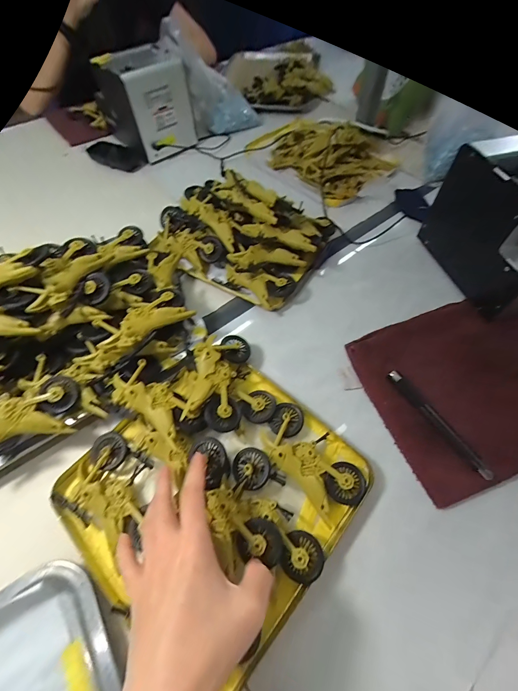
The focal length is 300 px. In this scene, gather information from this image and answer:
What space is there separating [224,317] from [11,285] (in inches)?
9.36

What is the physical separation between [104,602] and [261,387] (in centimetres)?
23.8

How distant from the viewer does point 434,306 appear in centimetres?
44.6

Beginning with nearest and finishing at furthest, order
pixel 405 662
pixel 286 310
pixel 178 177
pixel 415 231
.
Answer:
pixel 405 662
pixel 286 310
pixel 415 231
pixel 178 177

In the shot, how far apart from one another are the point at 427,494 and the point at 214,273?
0.385 meters

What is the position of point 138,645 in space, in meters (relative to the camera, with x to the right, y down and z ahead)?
(-0.070, 0.174, 0.173)

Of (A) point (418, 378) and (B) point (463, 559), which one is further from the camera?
(A) point (418, 378)

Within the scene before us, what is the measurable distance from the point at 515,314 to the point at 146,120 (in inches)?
26.88

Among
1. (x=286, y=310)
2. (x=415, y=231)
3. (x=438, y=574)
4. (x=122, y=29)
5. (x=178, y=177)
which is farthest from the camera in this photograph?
(x=122, y=29)

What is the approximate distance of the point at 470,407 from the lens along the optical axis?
12.99 inches

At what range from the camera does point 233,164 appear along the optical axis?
0.609 meters

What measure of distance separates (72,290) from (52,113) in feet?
2.205

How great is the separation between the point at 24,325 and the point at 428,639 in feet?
1.531

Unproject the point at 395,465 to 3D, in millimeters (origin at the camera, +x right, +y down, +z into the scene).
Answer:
(144, 127, 314)

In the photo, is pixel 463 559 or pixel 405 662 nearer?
pixel 405 662

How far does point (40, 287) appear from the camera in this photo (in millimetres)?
320

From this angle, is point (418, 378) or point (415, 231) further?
point (415, 231)

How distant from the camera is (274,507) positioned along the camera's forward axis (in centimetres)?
27.2

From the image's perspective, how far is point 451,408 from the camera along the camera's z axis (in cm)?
33.2

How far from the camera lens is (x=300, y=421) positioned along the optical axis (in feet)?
1.066

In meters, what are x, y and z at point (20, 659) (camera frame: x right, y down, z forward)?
(-0.196, 0.258, 0.245)

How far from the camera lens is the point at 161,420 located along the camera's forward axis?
0.305 m

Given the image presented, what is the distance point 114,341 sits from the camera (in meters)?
0.318
